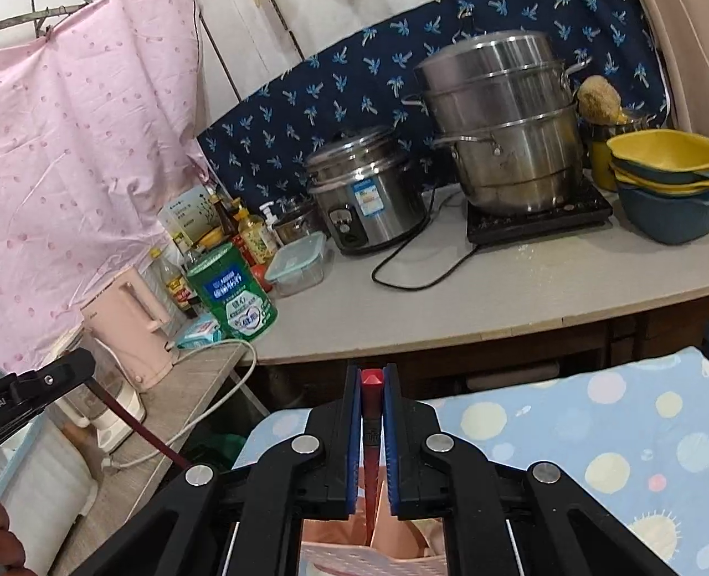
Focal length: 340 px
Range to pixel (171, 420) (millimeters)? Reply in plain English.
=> The depth of pixel (171, 420) is 524 mm.
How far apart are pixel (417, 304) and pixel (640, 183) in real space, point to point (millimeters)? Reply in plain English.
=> The estimated distance from pixel (640, 183) to pixel (417, 304) is 425 mm.
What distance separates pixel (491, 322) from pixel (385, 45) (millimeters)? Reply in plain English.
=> Pixel (385, 45) lies at a distance from pixel (491, 322) of about 762 mm.
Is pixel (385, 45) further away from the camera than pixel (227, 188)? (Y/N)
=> N
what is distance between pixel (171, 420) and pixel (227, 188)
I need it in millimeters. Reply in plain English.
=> The Euclidean distance from pixel (171, 420) to pixel (227, 188) measures 905 mm.
